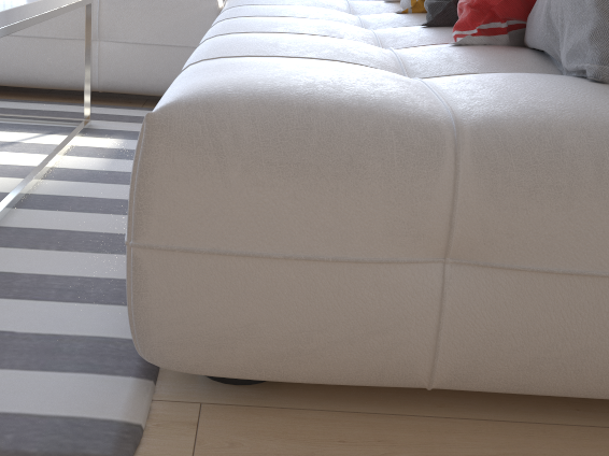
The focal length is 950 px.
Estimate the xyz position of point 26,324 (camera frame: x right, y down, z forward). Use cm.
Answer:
(-44, 15, 149)

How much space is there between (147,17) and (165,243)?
2176mm

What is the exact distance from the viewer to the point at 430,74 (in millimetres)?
1689

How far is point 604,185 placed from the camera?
122cm

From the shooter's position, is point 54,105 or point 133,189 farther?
point 54,105

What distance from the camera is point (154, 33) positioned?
3.24 meters

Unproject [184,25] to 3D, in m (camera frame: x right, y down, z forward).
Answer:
(-0.41, -0.70, 3.24)

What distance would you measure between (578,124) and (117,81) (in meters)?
2.32

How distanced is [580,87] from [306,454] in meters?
0.66

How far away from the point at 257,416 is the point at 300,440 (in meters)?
0.08

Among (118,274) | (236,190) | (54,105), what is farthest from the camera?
(54,105)

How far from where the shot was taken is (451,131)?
1.23 metres

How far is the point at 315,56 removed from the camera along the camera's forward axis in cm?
168

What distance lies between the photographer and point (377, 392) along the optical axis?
1.40 metres

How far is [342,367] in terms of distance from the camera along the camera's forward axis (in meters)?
1.29

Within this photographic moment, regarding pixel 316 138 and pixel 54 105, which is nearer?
pixel 316 138

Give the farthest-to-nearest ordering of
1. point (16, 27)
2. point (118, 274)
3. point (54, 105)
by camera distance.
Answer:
1. point (54, 105)
2. point (16, 27)
3. point (118, 274)

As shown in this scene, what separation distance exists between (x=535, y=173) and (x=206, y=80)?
0.46 m

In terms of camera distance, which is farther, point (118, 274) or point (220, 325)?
point (118, 274)

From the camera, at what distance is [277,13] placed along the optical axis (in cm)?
249

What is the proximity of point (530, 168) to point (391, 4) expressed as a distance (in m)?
1.86

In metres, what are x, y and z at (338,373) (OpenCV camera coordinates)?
(0.05, 0.20, 1.30)

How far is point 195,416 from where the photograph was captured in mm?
1284
